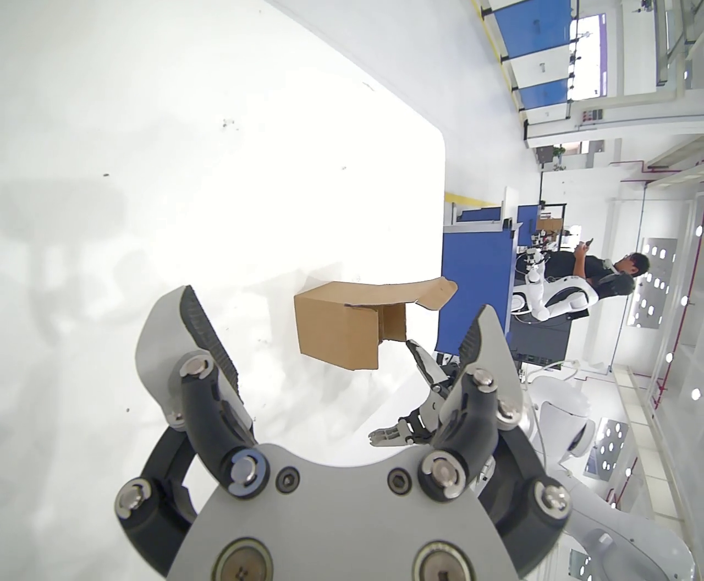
From the viewpoint of this photo, the carton at 339,335 is 29.6 cm away.
The distance between the lens and pixel 345,275 is 40.6 cm.
The depth of pixel 67,142 is 15.4 cm.
The z-distance from the camera to pixel 367,11 is 139.3 cm.
Along the camera's viewing axis, pixel 468,91 is 277.3 cm out.
